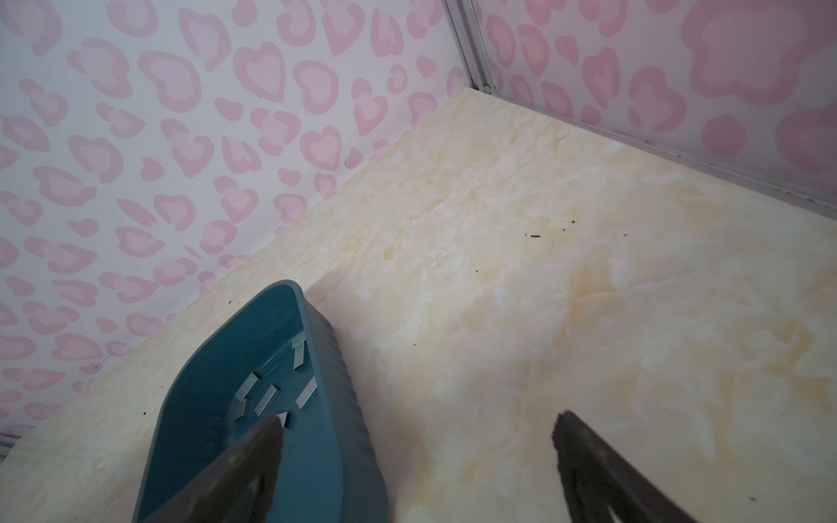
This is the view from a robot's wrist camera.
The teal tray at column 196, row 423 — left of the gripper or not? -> Yes
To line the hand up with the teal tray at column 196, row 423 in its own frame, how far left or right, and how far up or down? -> Left: 8.1 inches; down: 6.5 inches
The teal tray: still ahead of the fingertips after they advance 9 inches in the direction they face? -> No
